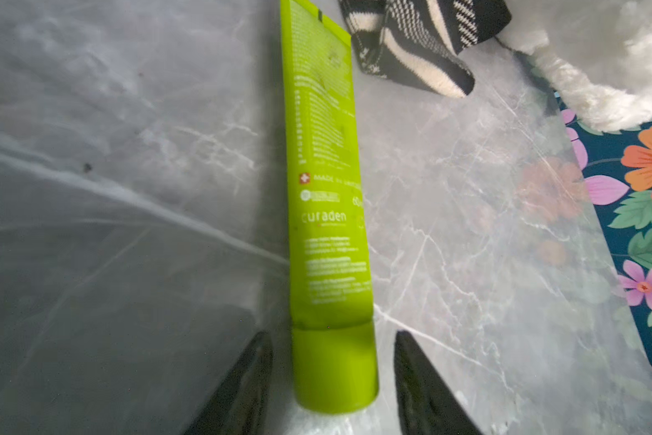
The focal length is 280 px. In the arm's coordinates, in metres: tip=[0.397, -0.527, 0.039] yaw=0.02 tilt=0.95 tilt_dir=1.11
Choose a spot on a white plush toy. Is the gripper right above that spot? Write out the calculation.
White plush toy: at (621, 22)
Going straight down, the gripper lands at: (339, 344)
Gap right in the image ≈ 0.135 m
Gap up in the image ≈ 0.144 m
Image right, in the arm's axes = (cos(yaw), sin(yaw)) = (cos(0.02), sin(0.02)) = (1.000, 0.020)
Image up, in the arm's axes = (-sin(yaw), cos(yaw)) = (-0.020, 1.000)
Move = gap right × image right + gap up × image up = 0.135 × (1.000, 0.020) + 0.144 × (-0.020, 1.000) = (0.132, 0.147) m
Target = tip + move = (0.397, -0.527) + (0.132, 0.147) = (0.529, -0.380) m
Distance to move = √(0.132² + 0.147²) = 0.198 m
Lined up (within 0.02 m)? 0.198 ≥ 0.02, so no
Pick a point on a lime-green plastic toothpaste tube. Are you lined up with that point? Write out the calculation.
Lime-green plastic toothpaste tube: at (327, 195)
Going straight down, the gripper lands at: (339, 344)
Gap right in the image ≈ -0.010 m
Gap up in the image ≈ 0.045 m
Image right, in the arm's axes = (cos(yaw), sin(yaw)) = (cos(0.02), sin(0.02)) = (1.000, 0.020)
Image up, in the arm's axes = (-sin(yaw), cos(yaw)) = (-0.020, 1.000)
Move = gap right × image right + gap up × image up = -0.010 × (1.000, 0.020) + 0.045 × (-0.020, 1.000) = (-0.011, 0.045) m
Target = tip + move = (0.397, -0.527) + (-0.011, 0.045) = (0.386, -0.482) m
Distance to move = √((-0.011)² + 0.045²) = 0.046 m
Lined up (within 0.02 m)? 0.046 ≥ 0.02, so no
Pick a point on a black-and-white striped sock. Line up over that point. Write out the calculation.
Black-and-white striped sock: at (418, 22)
Going straight down, the gripper lands at: (339, 344)
Gap right in the image ≈ 0.053 m
Gap up in the image ≈ 0.160 m
Image right, in the arm's axes = (cos(yaw), sin(yaw)) = (cos(0.02), sin(0.02)) = (1.000, 0.020)
Image up, in the arm's axes = (-sin(yaw), cos(yaw)) = (-0.020, 1.000)
Move = gap right × image right + gap up × image up = 0.053 × (1.000, 0.020) + 0.160 × (-0.020, 1.000) = (0.050, 0.161) m
Target = tip + move = (0.397, -0.527) + (0.050, 0.161) = (0.447, -0.366) m
Distance to move = √(0.050² + 0.161²) = 0.169 m
Lined up to begin with (within 0.02 m)? 0.169 ≥ 0.02, so no
